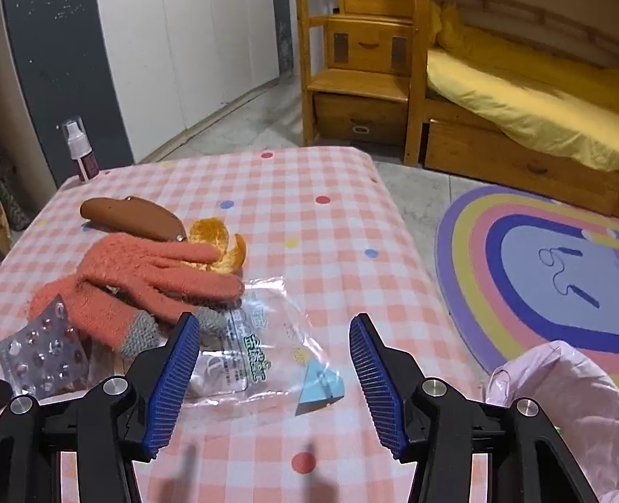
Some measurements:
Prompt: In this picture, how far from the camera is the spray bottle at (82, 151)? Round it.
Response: 0.4 metres.

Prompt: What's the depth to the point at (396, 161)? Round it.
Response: 1.3 metres.

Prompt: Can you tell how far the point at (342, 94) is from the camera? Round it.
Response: 1.3 metres.

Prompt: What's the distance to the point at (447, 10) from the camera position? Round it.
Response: 1.5 metres.

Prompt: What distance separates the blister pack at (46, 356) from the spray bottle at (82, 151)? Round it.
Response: 0.3 metres.

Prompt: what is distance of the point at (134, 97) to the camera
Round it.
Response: 1.1 metres.

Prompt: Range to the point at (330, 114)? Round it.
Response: 1.4 metres.

